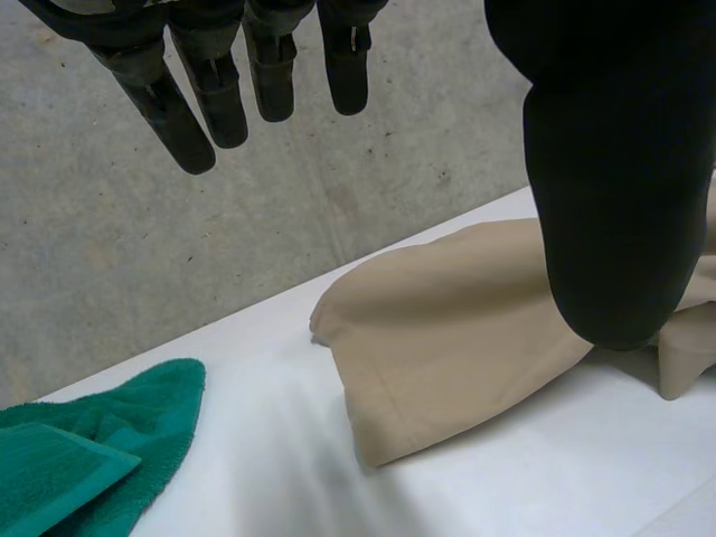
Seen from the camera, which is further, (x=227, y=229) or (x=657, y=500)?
(x=227, y=229)

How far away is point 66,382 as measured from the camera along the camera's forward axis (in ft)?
1.972

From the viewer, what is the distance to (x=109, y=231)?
579 mm

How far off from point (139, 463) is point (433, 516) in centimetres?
21.8

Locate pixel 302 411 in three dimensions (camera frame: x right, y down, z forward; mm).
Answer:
(-47, 115, 362)

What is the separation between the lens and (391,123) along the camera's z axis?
68.0 cm

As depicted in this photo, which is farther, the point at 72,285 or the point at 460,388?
the point at 72,285

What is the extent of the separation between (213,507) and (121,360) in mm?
407

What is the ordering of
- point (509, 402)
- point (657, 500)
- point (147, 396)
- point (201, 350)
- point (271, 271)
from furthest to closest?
point (271, 271), point (201, 350), point (147, 396), point (509, 402), point (657, 500)

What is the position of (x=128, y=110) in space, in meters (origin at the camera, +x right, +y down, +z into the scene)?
(-0.295, -0.207, 0.556)

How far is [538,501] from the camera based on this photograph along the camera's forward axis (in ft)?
0.740

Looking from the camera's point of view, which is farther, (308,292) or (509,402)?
(308,292)

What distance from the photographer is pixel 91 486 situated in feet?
0.957

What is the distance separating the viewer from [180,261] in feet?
2.028

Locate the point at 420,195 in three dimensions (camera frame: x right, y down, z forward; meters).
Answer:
(0.100, -0.127, 0.724)

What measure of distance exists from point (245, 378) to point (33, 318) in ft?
1.115

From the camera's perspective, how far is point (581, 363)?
31.1cm

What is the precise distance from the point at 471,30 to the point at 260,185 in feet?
1.364

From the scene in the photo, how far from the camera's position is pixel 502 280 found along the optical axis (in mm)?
335

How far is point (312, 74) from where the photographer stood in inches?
24.59

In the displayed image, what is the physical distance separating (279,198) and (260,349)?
0.244 meters

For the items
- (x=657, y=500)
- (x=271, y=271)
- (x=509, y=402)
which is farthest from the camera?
(x=271, y=271)

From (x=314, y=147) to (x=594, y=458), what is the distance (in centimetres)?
53.7
